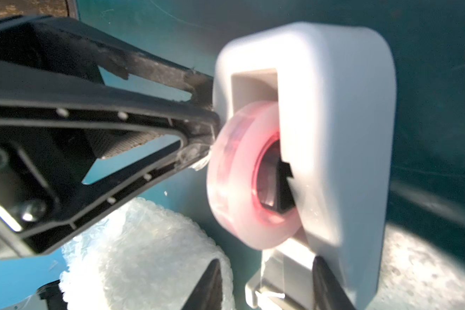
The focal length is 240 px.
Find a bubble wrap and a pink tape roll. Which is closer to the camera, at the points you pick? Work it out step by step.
Bubble wrap: pixel (138, 261), depth ≈ 17.7 cm
Pink tape roll: pixel (250, 132), depth ≈ 7.7 cm
Depths: 7.7 < 17.7
Closer: pink tape roll
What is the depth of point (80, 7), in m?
0.38
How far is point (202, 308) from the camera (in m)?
0.07
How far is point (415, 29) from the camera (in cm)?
8.7
